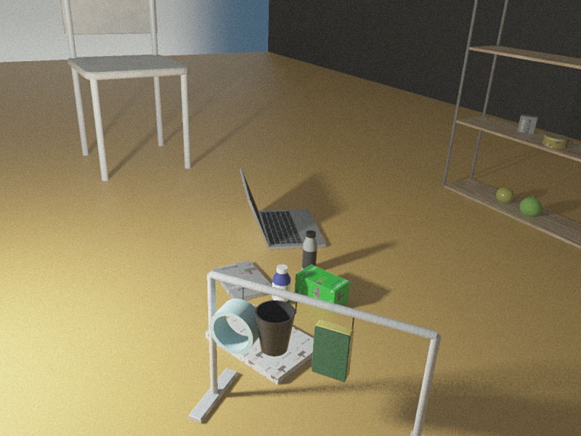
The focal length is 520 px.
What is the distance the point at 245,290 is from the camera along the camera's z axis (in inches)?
59.45

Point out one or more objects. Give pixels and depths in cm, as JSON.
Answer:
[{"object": "box", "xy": [322, 285], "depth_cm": 145.2}, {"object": "laptop", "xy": [283, 225], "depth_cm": 191.1}, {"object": "cup", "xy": [274, 332], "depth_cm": 95.1}]

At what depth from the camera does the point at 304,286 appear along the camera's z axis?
149.3 centimetres

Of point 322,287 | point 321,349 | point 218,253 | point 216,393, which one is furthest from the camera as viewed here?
point 218,253

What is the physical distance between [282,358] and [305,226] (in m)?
0.740

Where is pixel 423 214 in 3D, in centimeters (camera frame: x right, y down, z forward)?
(53.3, -1.6, 209.0)

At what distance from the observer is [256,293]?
4.910ft

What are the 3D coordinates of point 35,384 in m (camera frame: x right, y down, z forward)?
(-0.566, 0.369, 1.161)

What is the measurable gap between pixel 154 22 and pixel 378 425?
2116mm

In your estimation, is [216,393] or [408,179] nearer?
[216,393]

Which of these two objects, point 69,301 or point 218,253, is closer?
point 69,301

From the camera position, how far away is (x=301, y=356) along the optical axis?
125.4cm

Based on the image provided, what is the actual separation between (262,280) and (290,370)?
394mm

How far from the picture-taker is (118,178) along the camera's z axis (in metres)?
2.300

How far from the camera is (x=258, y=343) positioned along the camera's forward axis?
1.291 metres

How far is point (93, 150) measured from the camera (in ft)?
8.643

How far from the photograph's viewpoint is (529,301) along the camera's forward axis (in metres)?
1.544

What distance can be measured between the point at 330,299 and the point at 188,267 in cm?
47.7
